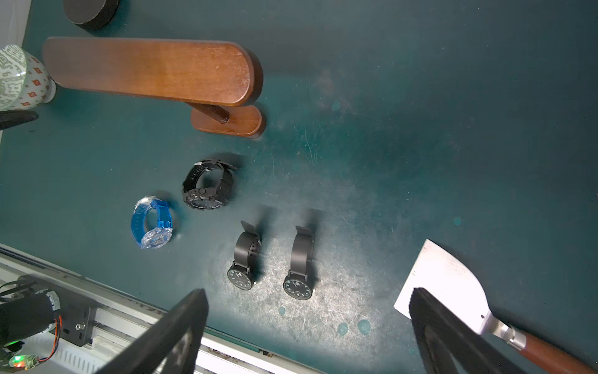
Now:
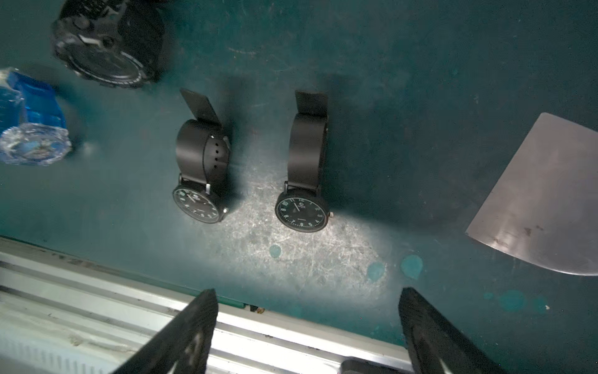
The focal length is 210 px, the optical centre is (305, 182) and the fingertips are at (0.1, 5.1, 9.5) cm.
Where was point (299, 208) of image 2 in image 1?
[296, 285]
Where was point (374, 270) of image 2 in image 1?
[342, 328]
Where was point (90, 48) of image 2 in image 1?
[202, 200]
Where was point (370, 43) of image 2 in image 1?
[336, 196]
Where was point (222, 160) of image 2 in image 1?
[255, 251]
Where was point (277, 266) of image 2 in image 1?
[283, 321]
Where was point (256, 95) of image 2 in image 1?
[277, 217]
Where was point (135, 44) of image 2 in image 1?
[221, 195]
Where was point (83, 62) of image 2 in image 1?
[196, 203]
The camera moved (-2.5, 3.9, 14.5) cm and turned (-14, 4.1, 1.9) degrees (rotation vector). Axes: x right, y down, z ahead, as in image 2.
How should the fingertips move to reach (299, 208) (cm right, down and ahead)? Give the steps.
In image 1: (296, 285)
Lens distortion: small, but non-square pixels can throw off triangulation
Depth by eye ≈ 15.3 cm
Right of the camera = (x − centre x) × depth ÷ focal length = (299 − 305) × 15.3 ÷ 210 = -0.4 cm
Down from the camera = (y − centre y) × depth ÷ focal length = (208 − 182) × 15.3 ÷ 210 = 1.9 cm
Offset = (right, down, depth) − fingertips = (-0.4, 1.9, 15.3) − (0.1, 5.1, 9.5) = (-0.5, -3.2, 5.8) cm
Between the fingers? no
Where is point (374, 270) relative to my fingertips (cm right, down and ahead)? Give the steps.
In image 1: (342, 328)
Lens distortion: small
With the camera's turn undone = (342, 328) rotated by (14, -4.1, -1.9) degrees = (327, 260)
Parallax in x = 327 − 374 = -47 px
Pixels from centre = 327 − 305 = 22 px
Depth = (focal length × move right − pixels from centre × move ahead) ÷ parallax = (210 × (-2.5) − 22 × 14.5) ÷ (-47) = (-525 − 319) ÷ (-47) = -844 ÷ (-47) = 18.0 cm
Right of the camera ≈ 5.9 cm
Down from the camera ≈ 7.1 cm
Offset = (right, down, depth) − fingertips = (5.9, 7.1, 18.0) − (0.1, 5.1, 9.5) = (5.8, 2.0, 8.5) cm
Between the fingers? no
